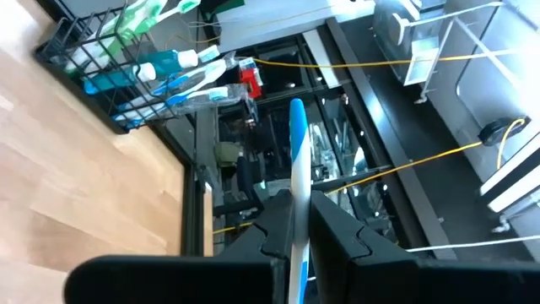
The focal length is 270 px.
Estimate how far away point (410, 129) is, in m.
3.575
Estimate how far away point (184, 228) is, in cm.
58.3
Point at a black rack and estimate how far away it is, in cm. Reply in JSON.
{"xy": [72, 33], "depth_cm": 33.1}
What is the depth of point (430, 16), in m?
3.041
